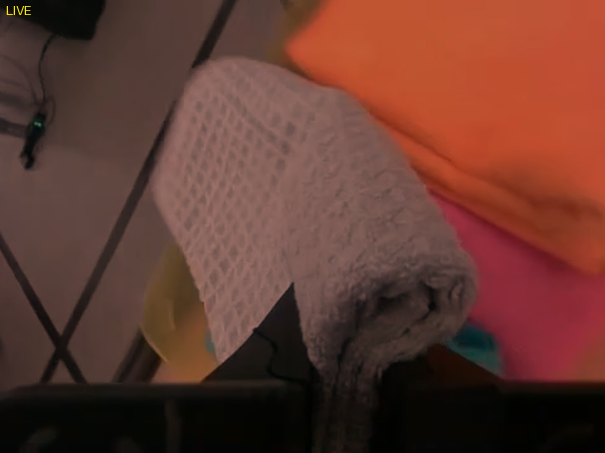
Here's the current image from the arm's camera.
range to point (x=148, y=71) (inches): 71
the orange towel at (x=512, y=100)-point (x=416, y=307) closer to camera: point (x=416, y=307)
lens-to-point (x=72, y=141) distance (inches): 81
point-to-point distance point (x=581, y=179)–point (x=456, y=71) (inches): 2
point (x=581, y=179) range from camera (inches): 5
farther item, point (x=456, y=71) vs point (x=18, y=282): point (x=18, y=282)
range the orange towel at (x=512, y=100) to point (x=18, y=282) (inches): 107
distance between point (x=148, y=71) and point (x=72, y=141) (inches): 24
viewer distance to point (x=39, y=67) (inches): 89
